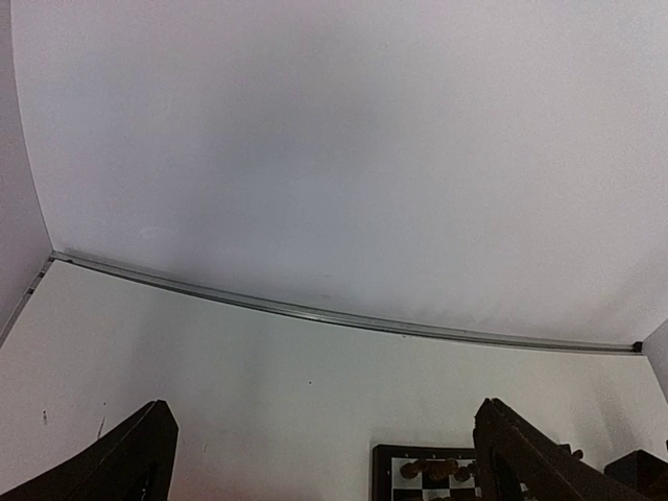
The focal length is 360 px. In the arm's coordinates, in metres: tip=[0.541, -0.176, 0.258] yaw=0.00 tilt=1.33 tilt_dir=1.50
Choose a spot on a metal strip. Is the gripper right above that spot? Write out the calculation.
Metal strip: pixel (142, 277)
Where the gripper would land: below the image
Offset right in the image ≈ -0.168 m
Offset up in the image ≈ 0.254 m
Image right, in the arm's axes = (cos(yaw), sin(yaw)) = (cos(0.00), sin(0.00)) = (1.000, 0.000)
Image up, in the arm's axes = (-sin(yaw), cos(yaw)) = (0.000, 1.000)
Move = offset right * image right + offset up * image up = -0.168 * (1.000, 0.000) + 0.254 * (0.000, 1.000) = (-0.168, 0.254) m
New position = tip + move = (0.541, -0.176) + (-0.168, 0.254) = (0.373, 0.078) m
Length of the move = sqrt((-0.168)^2 + 0.254^2) = 0.305 m
Lined up (within 0.02 m)? 0.305 >= 0.02, so no
